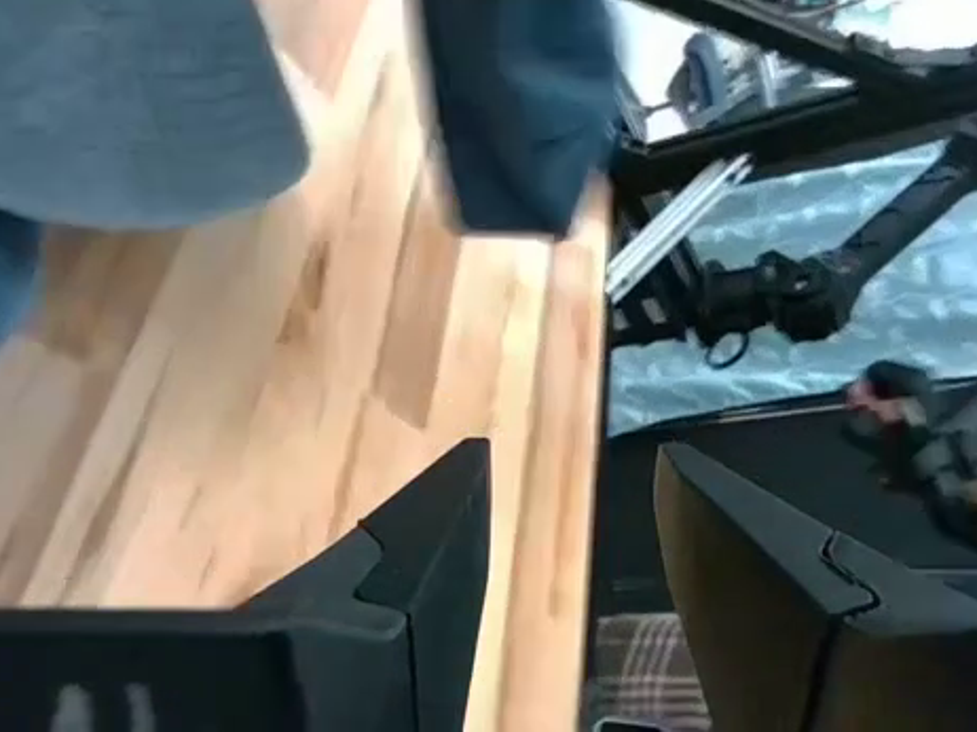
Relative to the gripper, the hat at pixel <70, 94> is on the left.
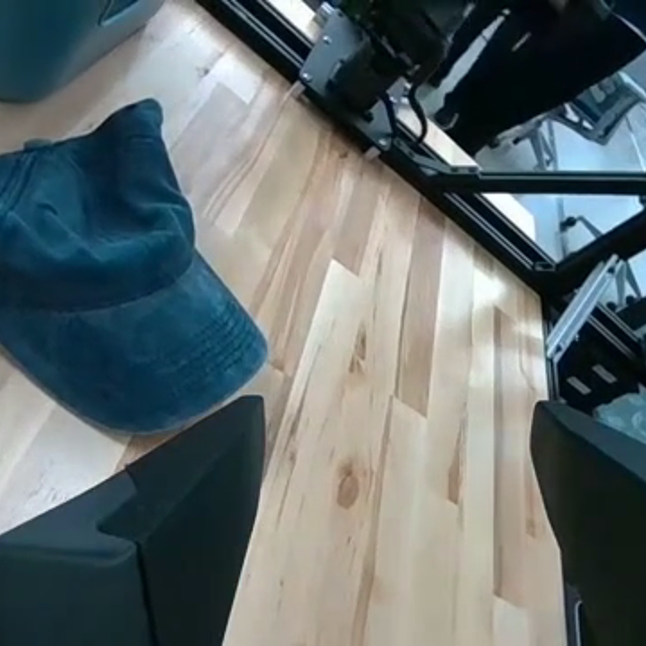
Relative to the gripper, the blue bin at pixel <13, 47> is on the left.
